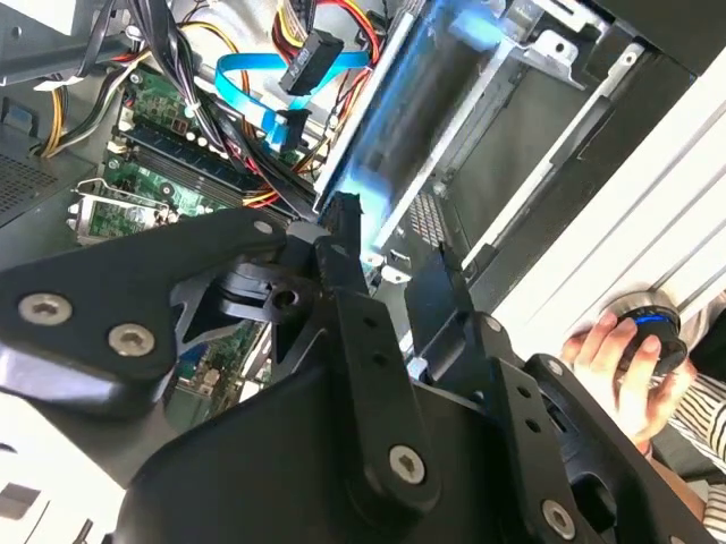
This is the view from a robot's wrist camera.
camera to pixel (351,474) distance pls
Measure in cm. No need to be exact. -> Estimated at 6 centimetres.
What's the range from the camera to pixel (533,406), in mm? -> The camera is 88 millimetres from pixel (533,406).
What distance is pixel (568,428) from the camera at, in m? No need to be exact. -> Pixel (568,428) sits about 0.10 metres away.
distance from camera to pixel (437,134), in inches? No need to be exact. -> Looks like 8 inches.
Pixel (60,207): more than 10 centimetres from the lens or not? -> yes
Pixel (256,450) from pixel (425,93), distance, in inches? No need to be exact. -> I'd say 7 inches.
